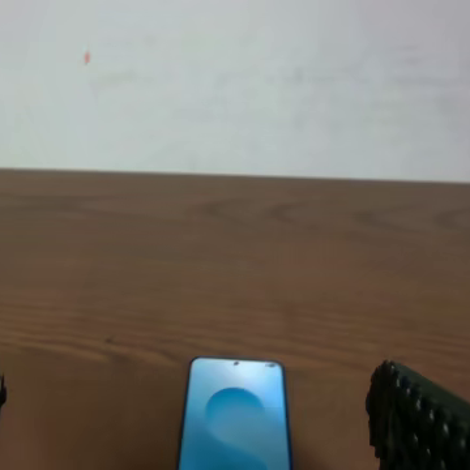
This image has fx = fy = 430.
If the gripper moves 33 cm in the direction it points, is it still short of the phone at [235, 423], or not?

No.

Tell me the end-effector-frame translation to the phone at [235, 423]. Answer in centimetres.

3.7 cm right, 18.3 cm down and 14.3 cm forward.

